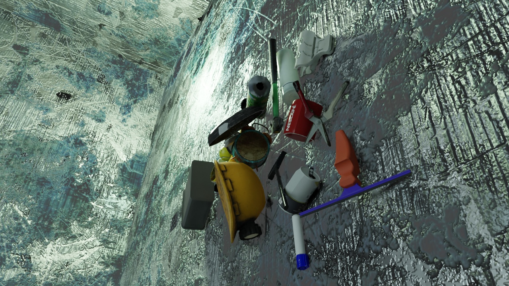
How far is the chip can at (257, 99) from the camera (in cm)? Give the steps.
Opposite edges: (267, 78), (258, 118)
Actual size across the line of sight ≈ 13.3 cm
Apparent size = √((267 − 258)² + (118 − 78)²) = 41 px
Focal length ≈ 360 px
Depth = focal length × actual size ÷ apparent size = 360 × 13.3 ÷ 41 = 116.8 cm
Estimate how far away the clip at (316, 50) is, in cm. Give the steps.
Opposite edges: (309, 30), (309, 74)
Actual size across the line of sight ≈ 13.2 cm
Apparent size = 74 − 30 = 44 px
Depth = focal length × actual size ÷ apparent size = 360 × 13.2 ÷ 44 = 108.0 cm
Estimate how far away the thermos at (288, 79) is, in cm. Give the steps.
Opposite edges: (280, 49), (291, 104)
Actual size across the line of sight ≈ 18.1 cm
Apparent size = √((291 − 280)² + (104 − 49)²) = 56 px
Depth = focal length × actual size ÷ apparent size = 360 × 18.1 ÷ 56 = 116.4 cm
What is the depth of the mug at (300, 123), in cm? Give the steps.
Opposite edges: (309, 100), (295, 139)
Actual size across the line of sight ≈ 11.6 cm
Apparent size = √((309 − 295)² + (139 − 100)²) = 41 px
Depth = focal length × actual size ÷ apparent size = 360 × 11.6 ÷ 41 = 101.9 cm
